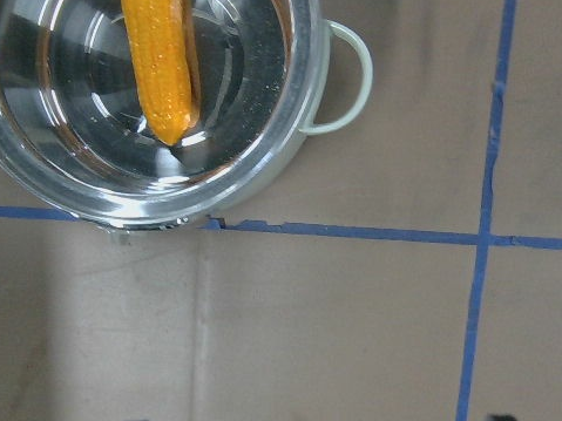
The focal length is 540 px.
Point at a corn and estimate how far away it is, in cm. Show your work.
Pixel: (155, 4)
Edge pixels: (132, 53), (186, 43)
Span in the image = √((186 - 132)² + (53 - 43)²) = 55 px
True span ≈ 3.9 cm
Depth = focal length × true span / span in the image = 540 × 3.9 / 55 = 38.3 cm
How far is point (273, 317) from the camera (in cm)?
49.5
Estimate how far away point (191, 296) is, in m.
0.498
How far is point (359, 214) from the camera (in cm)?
47.6
